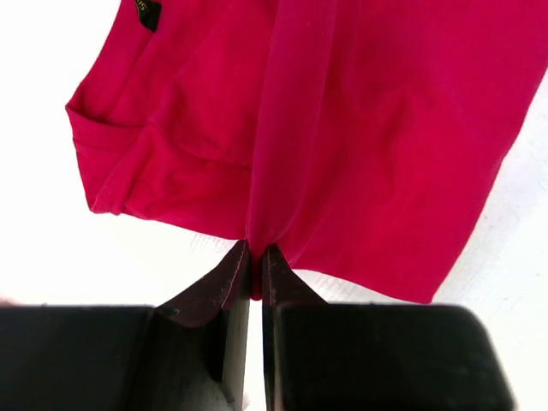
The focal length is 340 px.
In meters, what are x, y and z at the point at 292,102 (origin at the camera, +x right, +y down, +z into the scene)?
(0.009, -0.044, 0.137)

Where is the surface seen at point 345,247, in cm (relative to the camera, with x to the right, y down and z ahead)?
(5.0, 2.4, 22.4)

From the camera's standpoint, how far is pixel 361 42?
0.196m

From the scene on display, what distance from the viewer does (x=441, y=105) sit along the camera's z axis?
20.0 centimetres

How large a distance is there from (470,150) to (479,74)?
4.5 cm

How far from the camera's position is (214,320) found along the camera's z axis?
0.233 feet

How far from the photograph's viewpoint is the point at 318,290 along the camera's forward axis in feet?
0.294

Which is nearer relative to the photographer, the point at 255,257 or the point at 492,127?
the point at 255,257

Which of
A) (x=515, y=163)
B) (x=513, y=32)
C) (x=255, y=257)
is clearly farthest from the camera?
(x=515, y=163)

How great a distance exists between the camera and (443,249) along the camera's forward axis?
22.1cm

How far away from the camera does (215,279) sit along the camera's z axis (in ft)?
0.322

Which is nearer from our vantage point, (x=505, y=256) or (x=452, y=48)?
(x=452, y=48)

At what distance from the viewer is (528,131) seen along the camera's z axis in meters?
0.210

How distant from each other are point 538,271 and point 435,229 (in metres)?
0.088

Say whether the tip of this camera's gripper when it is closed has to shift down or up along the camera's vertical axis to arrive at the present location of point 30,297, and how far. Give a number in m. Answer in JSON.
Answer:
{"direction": "down", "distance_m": 0.049}

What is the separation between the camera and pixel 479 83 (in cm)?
19.8

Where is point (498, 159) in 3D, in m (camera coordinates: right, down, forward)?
(0.142, -0.032, 0.207)

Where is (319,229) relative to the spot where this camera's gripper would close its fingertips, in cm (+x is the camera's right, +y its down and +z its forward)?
(3.8, -0.5, 6.9)

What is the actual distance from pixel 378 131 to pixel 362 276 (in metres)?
0.097

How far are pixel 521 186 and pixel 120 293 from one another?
29.1 cm

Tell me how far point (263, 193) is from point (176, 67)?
119mm

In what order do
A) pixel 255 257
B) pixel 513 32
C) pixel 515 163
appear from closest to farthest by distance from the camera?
pixel 255 257
pixel 513 32
pixel 515 163

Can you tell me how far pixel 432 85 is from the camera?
0.648 ft

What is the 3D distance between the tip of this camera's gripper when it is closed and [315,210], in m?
0.076

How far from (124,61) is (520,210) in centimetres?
27.4

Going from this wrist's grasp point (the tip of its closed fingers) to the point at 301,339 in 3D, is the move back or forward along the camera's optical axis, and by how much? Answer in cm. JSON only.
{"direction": "back", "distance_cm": 10.8}

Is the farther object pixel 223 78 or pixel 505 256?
pixel 505 256
